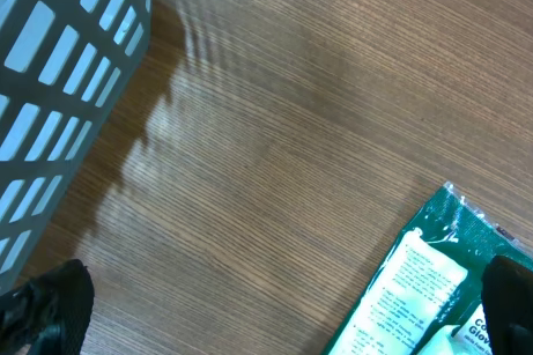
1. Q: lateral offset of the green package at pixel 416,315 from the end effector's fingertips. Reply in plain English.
I'd say 93 mm right.
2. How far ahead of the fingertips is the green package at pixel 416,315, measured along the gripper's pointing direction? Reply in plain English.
117 mm or so.
